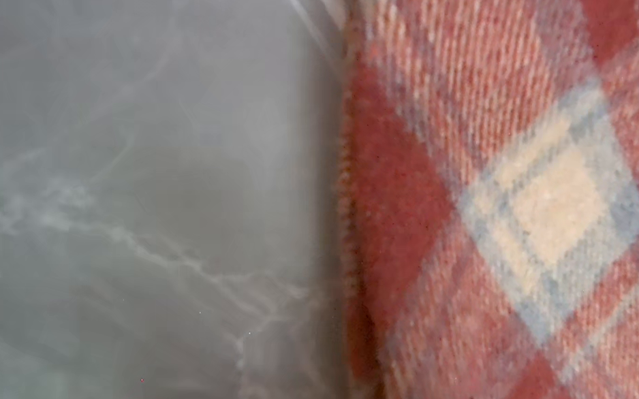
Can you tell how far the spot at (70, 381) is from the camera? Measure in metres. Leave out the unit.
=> 0.087
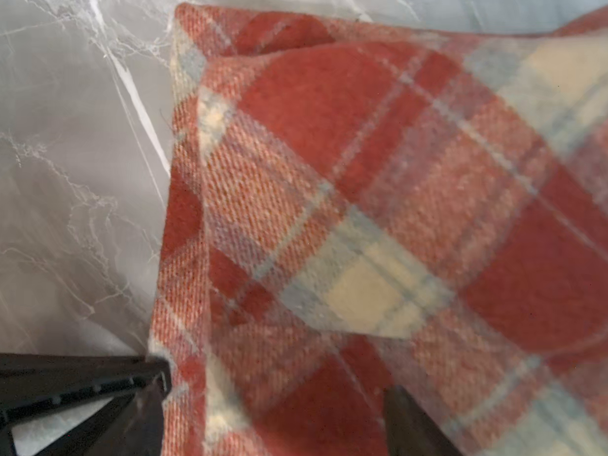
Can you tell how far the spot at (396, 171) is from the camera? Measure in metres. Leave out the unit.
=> 0.108
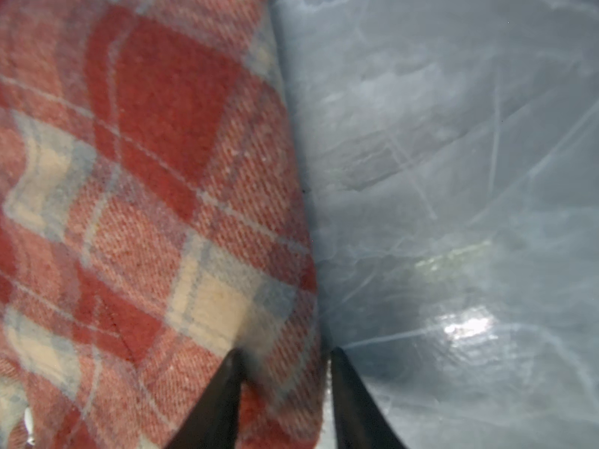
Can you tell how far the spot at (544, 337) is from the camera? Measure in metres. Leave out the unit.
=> 0.083
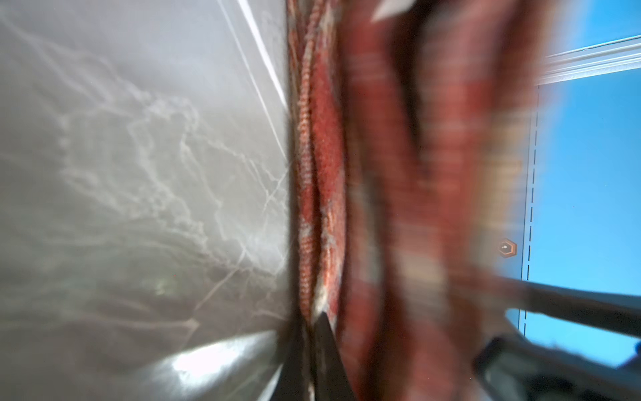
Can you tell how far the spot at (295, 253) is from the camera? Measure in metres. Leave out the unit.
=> 0.093
